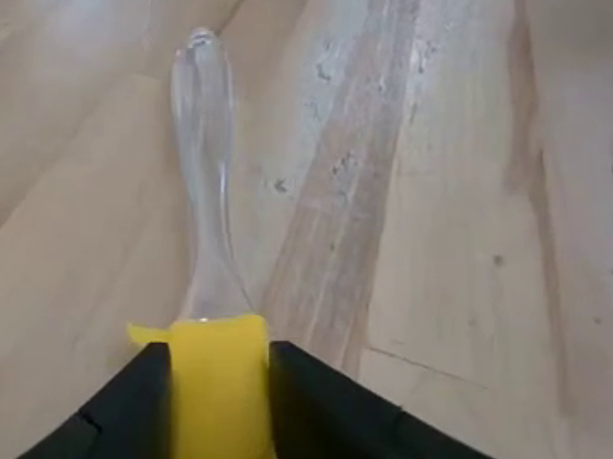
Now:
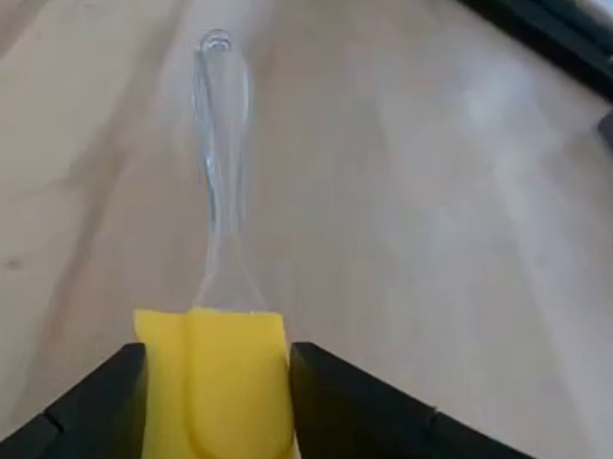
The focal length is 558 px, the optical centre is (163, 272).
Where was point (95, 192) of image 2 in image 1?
[530, 192]
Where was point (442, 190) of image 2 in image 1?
out of view
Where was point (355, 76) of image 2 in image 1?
out of view
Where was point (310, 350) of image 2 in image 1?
on the gripper
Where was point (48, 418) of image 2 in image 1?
on the gripper
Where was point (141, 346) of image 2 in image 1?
on the gripper
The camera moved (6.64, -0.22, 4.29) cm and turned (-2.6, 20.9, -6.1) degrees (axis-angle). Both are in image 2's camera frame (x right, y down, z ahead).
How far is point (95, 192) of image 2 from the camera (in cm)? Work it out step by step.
Match in image 1: (530, 192)
Lens distortion: small
Without the rotation = (530, 192) rotated by (2.6, -20.9, 6.1) degrees = (294, 204)
Shift in x = 294 - 95 = 199 px
Pixels from centre = 294 - 163 = 131 px
Depth = (focal length * move right - pixels from centre * move ahead) / shift = (558 * 6.64 - 131 * 4.29) / 199 = (3705.12 - 561.99) / 199 = 3143.13 / 199 = 15.8 cm
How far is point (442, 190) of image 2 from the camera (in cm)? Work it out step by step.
Match in image 1: out of view, so can't triangulate
Depth by eye: about 26.0 cm
